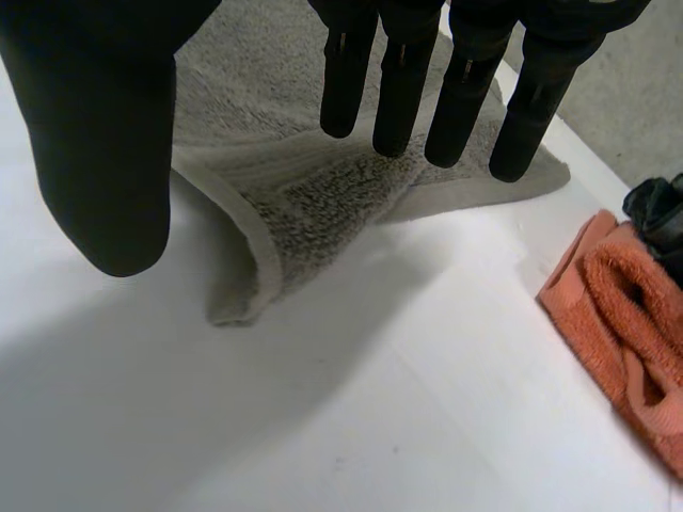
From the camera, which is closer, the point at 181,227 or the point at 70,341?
the point at 70,341

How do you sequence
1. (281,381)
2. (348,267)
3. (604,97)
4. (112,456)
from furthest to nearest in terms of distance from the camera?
(604,97)
(348,267)
(281,381)
(112,456)

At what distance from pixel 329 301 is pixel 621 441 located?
0.175m

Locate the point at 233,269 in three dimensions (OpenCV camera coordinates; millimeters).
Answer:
(-37, 6, 147)

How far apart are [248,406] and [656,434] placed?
0.678 ft

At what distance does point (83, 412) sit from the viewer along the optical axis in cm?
10.6

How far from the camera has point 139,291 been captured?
0.128m

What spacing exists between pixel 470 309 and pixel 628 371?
0.348 ft

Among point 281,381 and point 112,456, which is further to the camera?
point 281,381

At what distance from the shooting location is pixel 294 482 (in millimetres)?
121

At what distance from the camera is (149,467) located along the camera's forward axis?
10.7 centimetres

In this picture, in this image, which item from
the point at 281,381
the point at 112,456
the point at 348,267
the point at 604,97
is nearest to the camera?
the point at 112,456

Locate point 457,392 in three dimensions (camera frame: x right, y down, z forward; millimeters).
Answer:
(49, 58, 173)

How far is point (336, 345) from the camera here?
153mm

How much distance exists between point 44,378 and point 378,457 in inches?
3.95

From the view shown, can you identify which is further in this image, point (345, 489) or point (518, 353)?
point (518, 353)

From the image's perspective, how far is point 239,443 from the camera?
0.119 metres

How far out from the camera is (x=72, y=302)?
4.62 inches

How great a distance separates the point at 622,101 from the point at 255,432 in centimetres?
62.4

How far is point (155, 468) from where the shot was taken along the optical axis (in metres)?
0.107

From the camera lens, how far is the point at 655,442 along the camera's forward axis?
21.0cm

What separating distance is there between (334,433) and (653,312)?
0.667 ft

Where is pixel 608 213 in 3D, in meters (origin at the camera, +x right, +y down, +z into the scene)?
(0.238, -0.034, 0.366)
